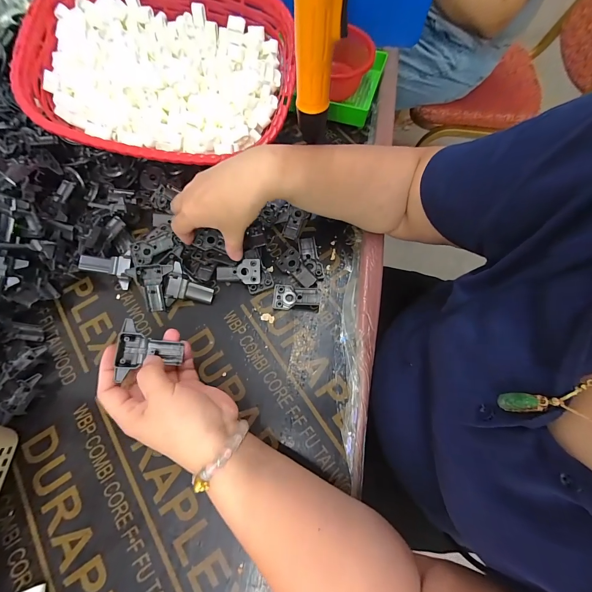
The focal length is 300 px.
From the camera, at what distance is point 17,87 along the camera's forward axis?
0.38m

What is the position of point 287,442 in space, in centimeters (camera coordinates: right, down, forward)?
(-0.9, 16.0, 32.4)

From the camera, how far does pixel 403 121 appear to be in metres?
1.40

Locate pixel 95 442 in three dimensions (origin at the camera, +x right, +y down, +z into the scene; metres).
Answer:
(-0.222, 0.162, 0.326)

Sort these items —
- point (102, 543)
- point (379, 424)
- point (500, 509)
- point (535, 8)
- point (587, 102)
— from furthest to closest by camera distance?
1. point (535, 8)
2. point (379, 424)
3. point (102, 543)
4. point (587, 102)
5. point (500, 509)

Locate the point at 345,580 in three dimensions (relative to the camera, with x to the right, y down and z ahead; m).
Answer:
(0.037, 0.217, 0.225)

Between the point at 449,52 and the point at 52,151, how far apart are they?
0.92 m

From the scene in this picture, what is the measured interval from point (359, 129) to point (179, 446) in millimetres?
509

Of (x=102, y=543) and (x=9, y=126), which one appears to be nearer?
(x=102, y=543)

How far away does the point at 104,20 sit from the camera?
0.41 m

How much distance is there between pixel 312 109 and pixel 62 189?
1.196ft

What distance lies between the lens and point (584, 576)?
0.487 feet

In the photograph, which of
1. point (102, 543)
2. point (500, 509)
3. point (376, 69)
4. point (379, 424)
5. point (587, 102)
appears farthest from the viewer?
point (376, 69)

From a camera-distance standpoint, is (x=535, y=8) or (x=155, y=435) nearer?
(x=155, y=435)

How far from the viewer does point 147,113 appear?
0.39 m

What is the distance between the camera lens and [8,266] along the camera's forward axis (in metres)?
0.35

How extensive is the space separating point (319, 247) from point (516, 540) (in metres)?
0.34

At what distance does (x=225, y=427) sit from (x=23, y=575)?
0.25 meters

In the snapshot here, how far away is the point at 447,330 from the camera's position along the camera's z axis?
27.0cm

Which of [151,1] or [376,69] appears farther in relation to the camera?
[376,69]

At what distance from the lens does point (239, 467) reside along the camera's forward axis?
239mm

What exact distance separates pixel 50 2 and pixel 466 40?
88.8cm

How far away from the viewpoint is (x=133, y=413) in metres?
0.25
